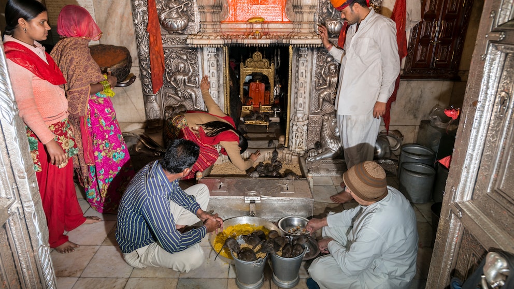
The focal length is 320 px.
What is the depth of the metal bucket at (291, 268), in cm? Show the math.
Opposite edges: (308, 248), (276, 285)
Physical size ≈ 40.3 cm
Size in pixels = √((308 − 276)² + (285 − 248)²) = 49 px
Depth = focal length × physical size ÷ size in pixels = 320 × 40.3 ÷ 49 = 263.2 cm
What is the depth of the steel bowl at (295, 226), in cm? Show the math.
Opposite edges: (277, 224), (306, 224)
Physical size ≈ 29.8 cm
Size in pixels = 306 − 277 = 29 px
Depth = focal length × physical size ÷ size in pixels = 320 × 29.8 ÷ 29 = 328.8 cm
